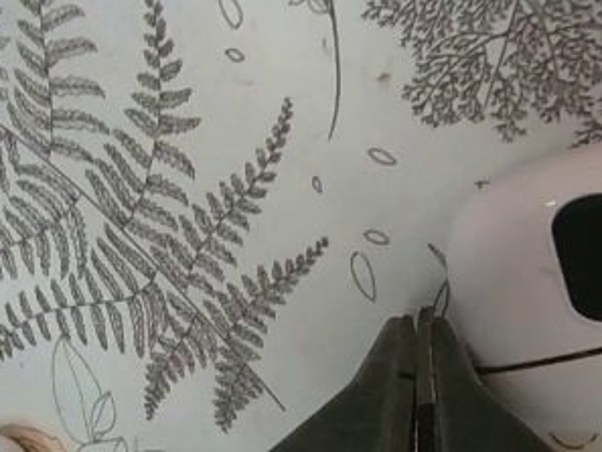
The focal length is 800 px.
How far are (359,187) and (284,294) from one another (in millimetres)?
28

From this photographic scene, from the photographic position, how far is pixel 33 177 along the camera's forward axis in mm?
191

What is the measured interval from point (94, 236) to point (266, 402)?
54 mm

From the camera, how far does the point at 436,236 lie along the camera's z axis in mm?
148

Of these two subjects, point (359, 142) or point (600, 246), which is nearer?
point (600, 246)

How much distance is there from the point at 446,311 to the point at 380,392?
0.050 metres

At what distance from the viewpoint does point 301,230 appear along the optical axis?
0.161m

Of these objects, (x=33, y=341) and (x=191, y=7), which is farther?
(x=33, y=341)

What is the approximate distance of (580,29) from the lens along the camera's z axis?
0.132m

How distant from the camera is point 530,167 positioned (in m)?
0.125

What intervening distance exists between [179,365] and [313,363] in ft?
0.107

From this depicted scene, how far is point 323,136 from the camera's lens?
0.514 feet

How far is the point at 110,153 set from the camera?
18.1 centimetres

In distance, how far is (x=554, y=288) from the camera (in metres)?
0.117

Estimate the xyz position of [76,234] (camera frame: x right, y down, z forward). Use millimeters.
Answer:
(-49, 2, 188)

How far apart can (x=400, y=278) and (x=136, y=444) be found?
0.250ft

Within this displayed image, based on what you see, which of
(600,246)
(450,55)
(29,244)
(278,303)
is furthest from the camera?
(29,244)

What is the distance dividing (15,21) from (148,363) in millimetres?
82

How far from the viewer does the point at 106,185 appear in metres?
0.182

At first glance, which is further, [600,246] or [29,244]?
[29,244]

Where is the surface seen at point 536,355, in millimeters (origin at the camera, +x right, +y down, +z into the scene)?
(37, 20, 120)

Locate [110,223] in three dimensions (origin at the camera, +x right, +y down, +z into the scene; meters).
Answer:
(-0.041, 0.000, 0.183)

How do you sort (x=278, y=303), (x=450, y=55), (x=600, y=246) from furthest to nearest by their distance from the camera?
1. (x=278, y=303)
2. (x=450, y=55)
3. (x=600, y=246)
